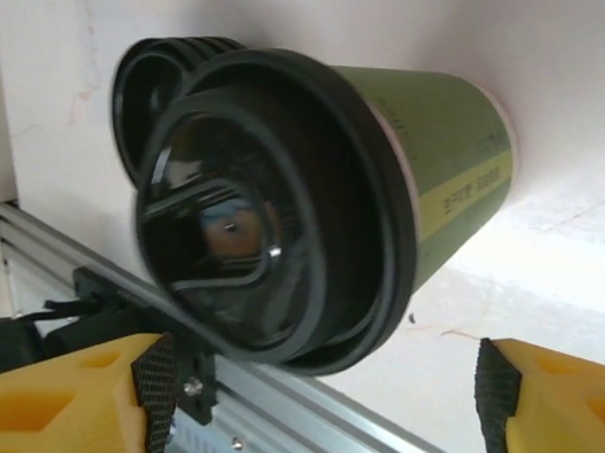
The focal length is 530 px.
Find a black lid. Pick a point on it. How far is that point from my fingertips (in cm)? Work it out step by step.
Where the fingertips would meet: pixel (326, 361), depth ≈ 9.4 cm
Black lid: pixel (275, 219), depth ≈ 12.1 cm
Forward = object depth - fingertip depth = 12.1 - 9.4 = 2.7 cm
Right of the fingertips ≈ -1.1 cm
Down from the fingertips ≈ -2.3 cm
Distance = √(forward² + right² + down²) = √(2.7² + (-1.1)² + (-2.3)²) = 3.7 cm
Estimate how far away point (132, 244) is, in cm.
42.4
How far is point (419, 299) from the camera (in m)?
0.247
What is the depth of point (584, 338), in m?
0.199
